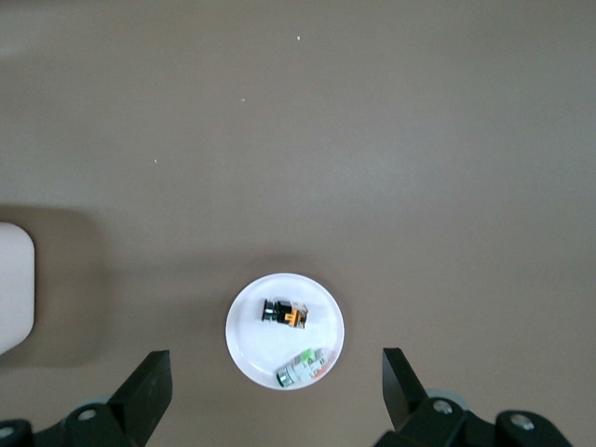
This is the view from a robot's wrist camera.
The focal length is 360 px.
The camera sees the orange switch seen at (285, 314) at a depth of 53.7 centimeters.
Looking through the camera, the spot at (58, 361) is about 58.0 centimeters away.
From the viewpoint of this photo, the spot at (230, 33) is 55.8 centimeters away.
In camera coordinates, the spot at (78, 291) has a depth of 57.5 centimeters.
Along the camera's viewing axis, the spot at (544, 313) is 57.5 centimeters out.
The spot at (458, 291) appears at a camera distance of 57.4 centimeters.
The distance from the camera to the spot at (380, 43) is 55.8 centimeters.
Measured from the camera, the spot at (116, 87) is 56.2 centimeters away.
